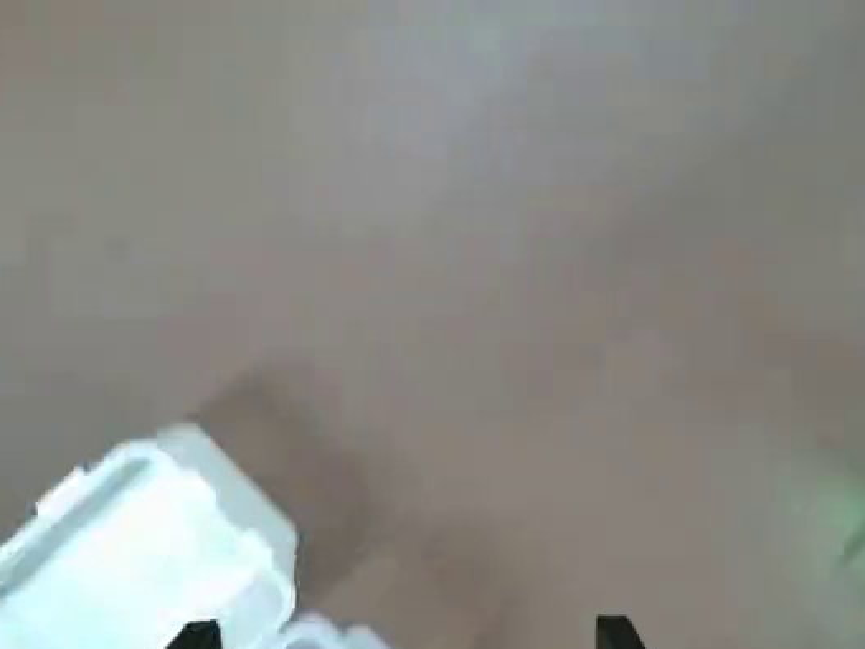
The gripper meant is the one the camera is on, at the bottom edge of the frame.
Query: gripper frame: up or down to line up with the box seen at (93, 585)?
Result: Down
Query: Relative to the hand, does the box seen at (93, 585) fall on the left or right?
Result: Left
